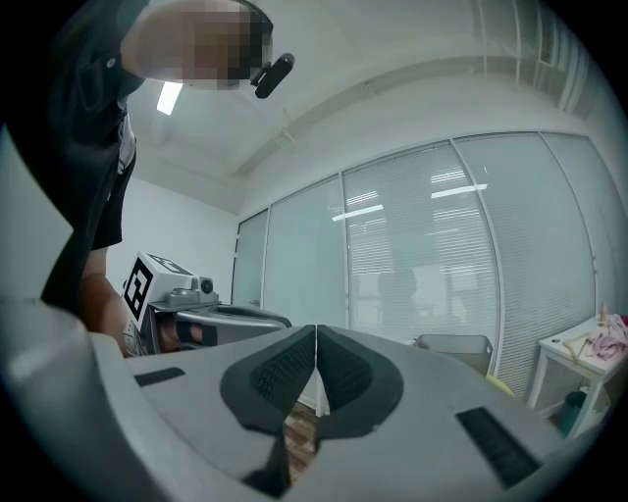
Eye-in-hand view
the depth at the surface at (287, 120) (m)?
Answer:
1.63
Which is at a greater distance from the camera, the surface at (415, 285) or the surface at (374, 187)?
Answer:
surface at (374, 187)
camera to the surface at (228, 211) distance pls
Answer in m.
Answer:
2.41
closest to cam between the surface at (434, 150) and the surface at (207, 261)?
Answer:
surface at (434, 150)
